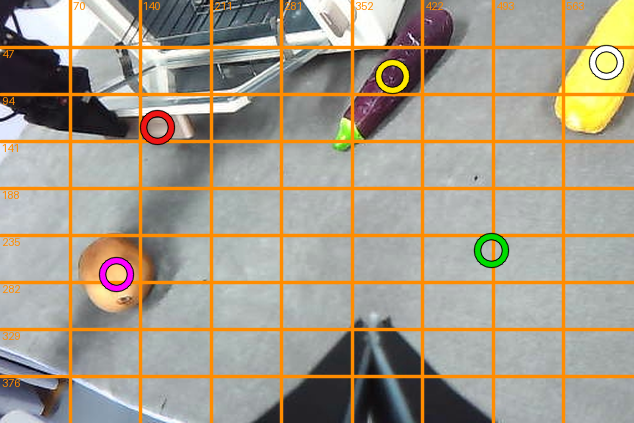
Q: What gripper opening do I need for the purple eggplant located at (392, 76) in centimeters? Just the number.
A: 4
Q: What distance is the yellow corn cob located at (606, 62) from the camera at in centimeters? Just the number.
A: 42
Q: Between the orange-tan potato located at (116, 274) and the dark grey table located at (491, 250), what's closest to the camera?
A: dark grey table
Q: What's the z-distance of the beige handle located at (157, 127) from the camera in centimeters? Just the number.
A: 55
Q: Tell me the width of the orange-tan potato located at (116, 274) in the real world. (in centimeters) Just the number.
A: 8
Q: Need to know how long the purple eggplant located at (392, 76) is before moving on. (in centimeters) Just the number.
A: 17
